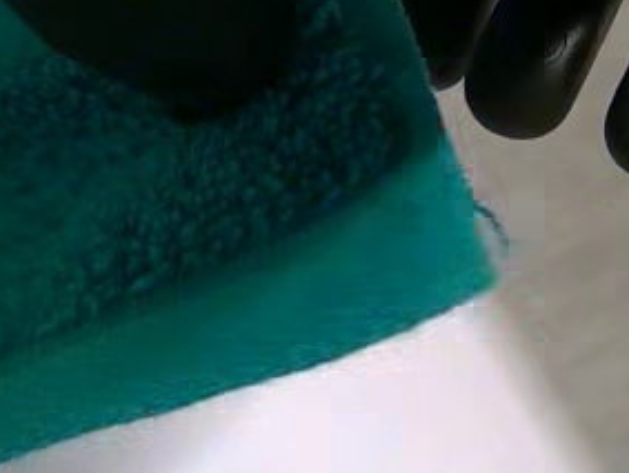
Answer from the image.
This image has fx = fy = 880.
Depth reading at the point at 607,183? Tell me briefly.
579 mm from the camera.
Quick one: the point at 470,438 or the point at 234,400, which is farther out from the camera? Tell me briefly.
It's the point at 470,438.
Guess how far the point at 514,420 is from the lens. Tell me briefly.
I'd say 625 mm.
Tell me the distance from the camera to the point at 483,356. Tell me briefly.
Roughly 635 mm.
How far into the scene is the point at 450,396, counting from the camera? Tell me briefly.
Depth: 566 mm.
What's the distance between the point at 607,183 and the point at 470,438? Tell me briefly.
I get 192 mm.
